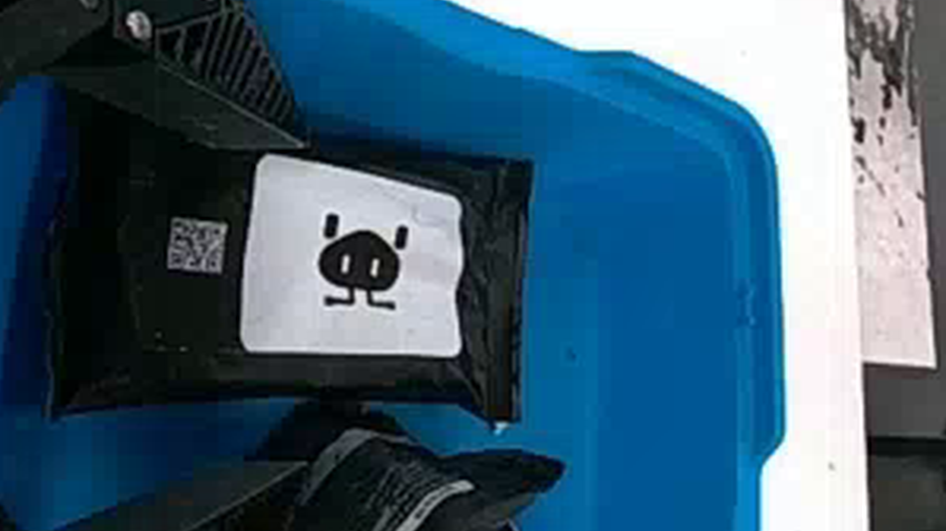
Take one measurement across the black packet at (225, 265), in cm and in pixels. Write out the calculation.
Real size ≈ 13.2 cm
Opposite edges: (51, 255), (519, 282)
Size in the image = √((519 − 51)² + (282 − 255)²) = 469 px
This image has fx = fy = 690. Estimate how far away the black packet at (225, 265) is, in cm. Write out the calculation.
Distance = focal length × real size / size in the image = 690 × 13.2 / 469 = 19.4 cm
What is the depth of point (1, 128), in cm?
17.9
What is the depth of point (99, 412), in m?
0.19
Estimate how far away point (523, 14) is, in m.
0.29
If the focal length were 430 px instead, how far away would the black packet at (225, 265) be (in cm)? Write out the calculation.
Distance = focal length × real size / size in the image = 430 × 13.2 / 469 = 12.1 cm
